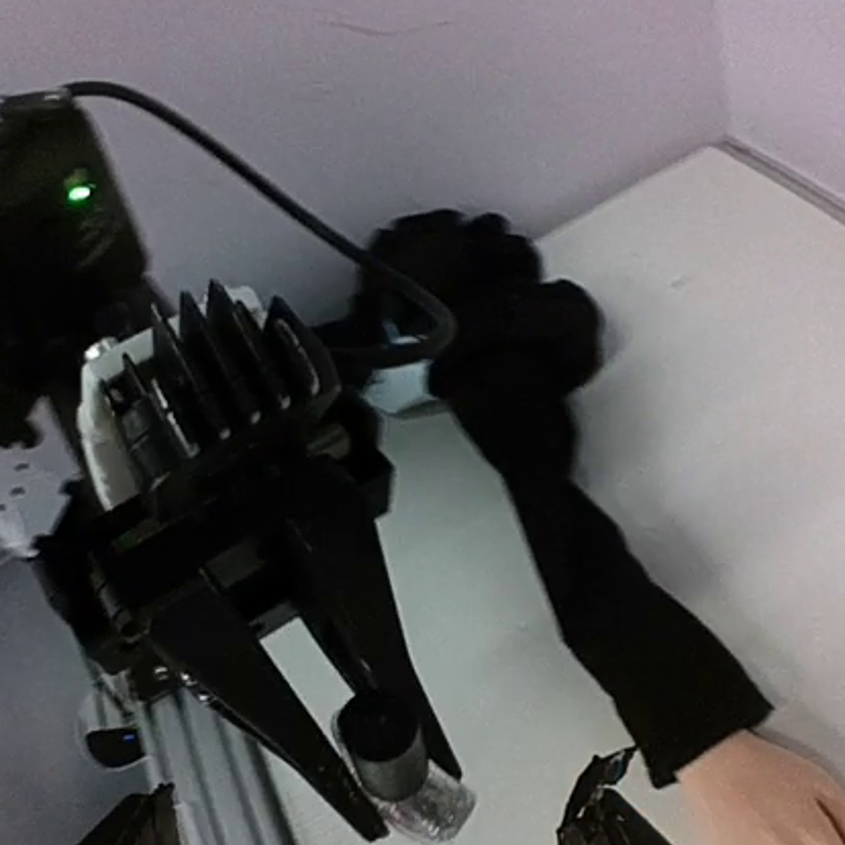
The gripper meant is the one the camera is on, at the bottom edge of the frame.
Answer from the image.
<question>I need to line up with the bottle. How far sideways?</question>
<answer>Right by 0.007 meters.</answer>
